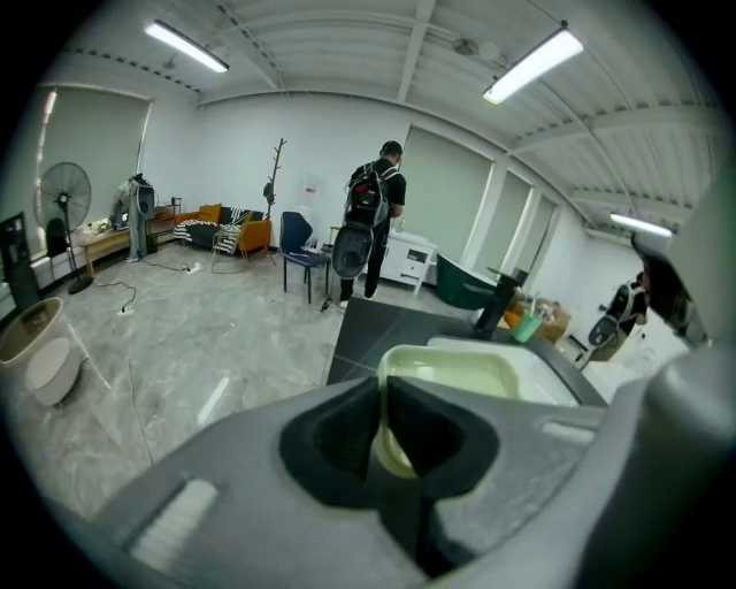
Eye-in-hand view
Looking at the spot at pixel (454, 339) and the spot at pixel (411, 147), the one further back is the spot at pixel (411, 147).
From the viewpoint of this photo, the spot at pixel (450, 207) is 2.57 m away.
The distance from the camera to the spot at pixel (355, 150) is 2.13 m.
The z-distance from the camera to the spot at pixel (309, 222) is 2.51 m.
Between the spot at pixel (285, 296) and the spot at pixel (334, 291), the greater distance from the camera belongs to the spot at pixel (334, 291).
